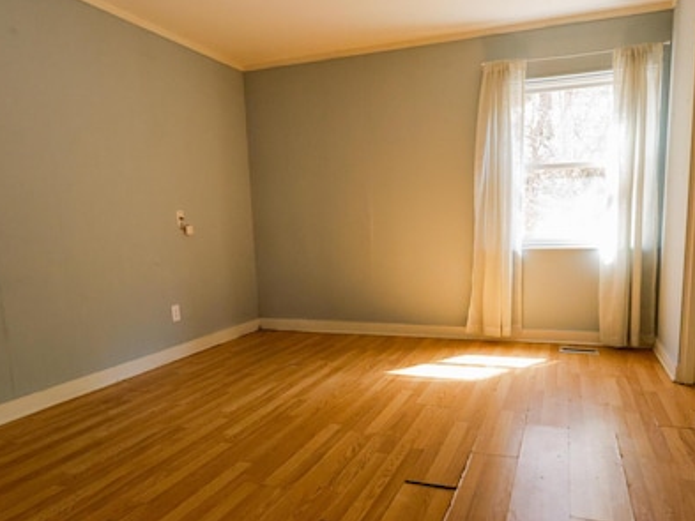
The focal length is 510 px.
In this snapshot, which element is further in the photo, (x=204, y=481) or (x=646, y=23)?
(x=646, y=23)

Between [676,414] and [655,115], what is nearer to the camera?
[676,414]

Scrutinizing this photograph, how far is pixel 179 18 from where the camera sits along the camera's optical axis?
3.95 meters

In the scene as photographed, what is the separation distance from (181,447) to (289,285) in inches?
108

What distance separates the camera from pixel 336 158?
15.8 ft

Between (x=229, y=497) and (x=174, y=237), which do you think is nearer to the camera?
(x=229, y=497)

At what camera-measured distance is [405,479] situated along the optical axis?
202 centimetres

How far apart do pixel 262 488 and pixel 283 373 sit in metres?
1.63

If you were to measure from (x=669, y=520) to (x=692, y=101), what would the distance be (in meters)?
2.37

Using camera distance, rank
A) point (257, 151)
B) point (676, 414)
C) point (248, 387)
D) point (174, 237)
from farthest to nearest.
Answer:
point (257, 151) > point (174, 237) > point (248, 387) > point (676, 414)

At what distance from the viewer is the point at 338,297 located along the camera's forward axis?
4923 millimetres

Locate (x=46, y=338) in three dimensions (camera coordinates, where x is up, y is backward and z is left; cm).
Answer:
(-48, -313, 178)

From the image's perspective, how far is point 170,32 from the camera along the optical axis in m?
4.19

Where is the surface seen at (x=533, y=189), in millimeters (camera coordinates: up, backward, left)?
(570, -4227, -1537)

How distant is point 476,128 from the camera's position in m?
4.29

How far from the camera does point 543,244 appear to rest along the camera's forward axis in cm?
419

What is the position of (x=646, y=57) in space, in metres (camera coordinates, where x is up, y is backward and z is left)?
(1.46, -3.76, -2.17)

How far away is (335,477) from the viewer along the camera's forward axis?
6.78 ft

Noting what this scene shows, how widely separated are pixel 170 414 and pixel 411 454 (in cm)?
145

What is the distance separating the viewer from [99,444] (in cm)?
253

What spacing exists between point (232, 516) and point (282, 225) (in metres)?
3.50

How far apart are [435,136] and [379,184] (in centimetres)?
64

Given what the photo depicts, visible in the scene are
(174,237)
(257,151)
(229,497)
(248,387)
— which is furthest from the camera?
(257,151)
